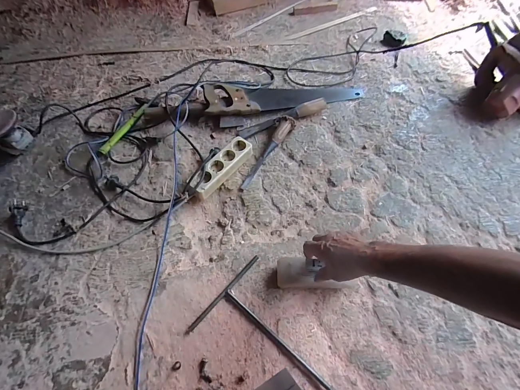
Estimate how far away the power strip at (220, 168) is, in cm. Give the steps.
Edges: (194, 194), (249, 142)
Actual size ~ 20.1 cm
Size in the image = sqrt((249 - 194)**2 + (194 - 142)**2) = 76 px
Focal length ~ 280 px
Distance from the camera = focal length * actual size / size in the image = 280 * 20.1 / 76 = 74.1 cm
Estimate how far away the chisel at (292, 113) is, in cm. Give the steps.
Edges: (237, 134), (326, 102)
Actual size ~ 28.5 cm
Size in the image = sqrt((326 - 237)**2 + (134 - 102)**2) = 95 px
Distance from the camera = focal length * actual size / size in the image = 280 * 28.5 / 95 = 84.0 cm
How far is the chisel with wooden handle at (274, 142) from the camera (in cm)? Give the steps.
Edges: (291, 117), (242, 190)
Actual size ~ 24.0 cm
Size in the image = sqrt((291 - 242)**2 + (190 - 117)**2) = 88 px
Distance from the camera = focal length * actual size / size in the image = 280 * 24.0 / 88 = 76.4 cm
